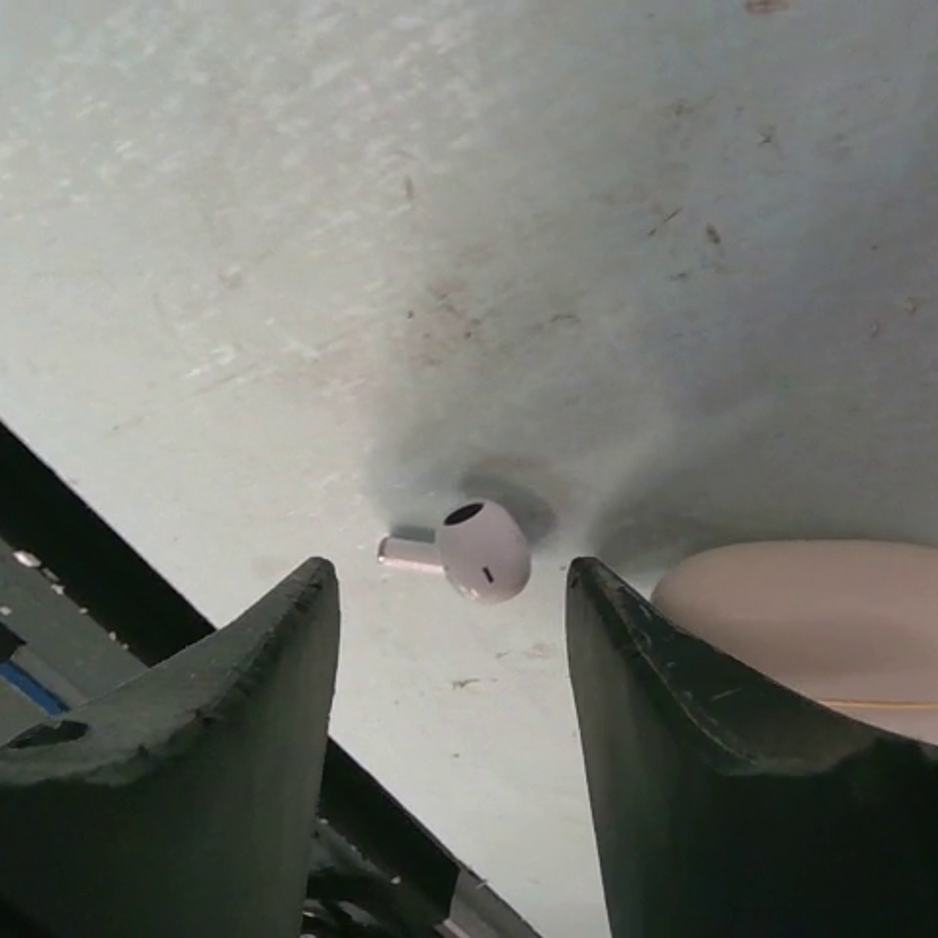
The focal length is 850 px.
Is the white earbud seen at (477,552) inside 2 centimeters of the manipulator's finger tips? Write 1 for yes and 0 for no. 1
